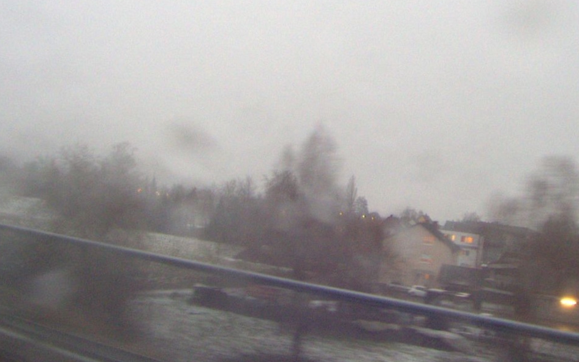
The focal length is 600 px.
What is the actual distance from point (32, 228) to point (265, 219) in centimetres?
3466

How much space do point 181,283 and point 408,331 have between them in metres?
1.83

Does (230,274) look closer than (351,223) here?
Yes

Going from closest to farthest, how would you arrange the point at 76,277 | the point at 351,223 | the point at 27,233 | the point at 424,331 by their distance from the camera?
the point at 424,331, the point at 76,277, the point at 27,233, the point at 351,223

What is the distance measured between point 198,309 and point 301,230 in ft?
120

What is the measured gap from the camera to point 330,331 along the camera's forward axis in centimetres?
354

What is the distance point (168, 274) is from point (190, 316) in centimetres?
37

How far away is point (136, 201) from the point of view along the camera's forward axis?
153 ft

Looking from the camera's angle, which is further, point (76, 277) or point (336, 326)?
point (76, 277)

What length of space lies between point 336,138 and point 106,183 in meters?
20.2

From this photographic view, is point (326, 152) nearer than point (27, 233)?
No

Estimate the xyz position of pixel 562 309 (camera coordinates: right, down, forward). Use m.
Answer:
(6.82, 3.08, 14.43)

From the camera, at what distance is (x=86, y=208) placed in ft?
80.0

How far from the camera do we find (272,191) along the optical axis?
138 feet

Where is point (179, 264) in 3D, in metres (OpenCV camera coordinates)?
(-0.79, 0.58, 4.41)

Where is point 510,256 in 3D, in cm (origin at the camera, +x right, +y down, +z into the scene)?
(1213, 395, 3228)

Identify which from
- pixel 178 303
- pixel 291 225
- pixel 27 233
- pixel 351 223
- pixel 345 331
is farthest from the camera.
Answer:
pixel 351 223

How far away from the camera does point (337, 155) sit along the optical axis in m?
41.3

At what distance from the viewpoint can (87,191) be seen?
24.2 m

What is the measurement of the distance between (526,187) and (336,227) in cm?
1181

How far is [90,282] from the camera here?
504 centimetres

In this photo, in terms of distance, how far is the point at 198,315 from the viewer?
431 cm

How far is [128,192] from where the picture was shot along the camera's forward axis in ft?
152
